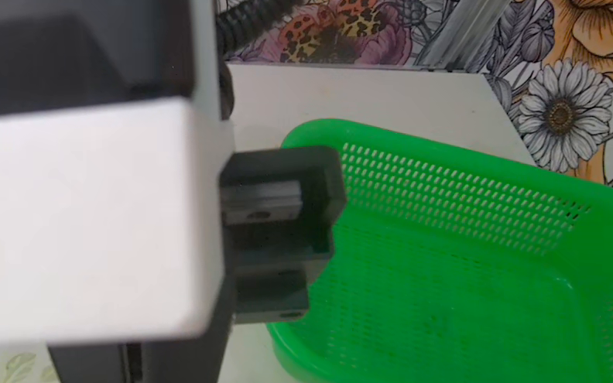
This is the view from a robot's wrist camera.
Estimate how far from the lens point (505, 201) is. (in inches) About 23.8 inches from the camera.
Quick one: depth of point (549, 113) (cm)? Roughly 73.9 centimetres.
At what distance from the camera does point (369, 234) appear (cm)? Point (369, 234) sits about 60.2 centimetres away.
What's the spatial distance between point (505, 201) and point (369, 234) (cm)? 13.0 centimetres
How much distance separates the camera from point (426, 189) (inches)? Point (426, 189) sits about 23.5 inches away.
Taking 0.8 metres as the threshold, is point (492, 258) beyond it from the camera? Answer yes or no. No
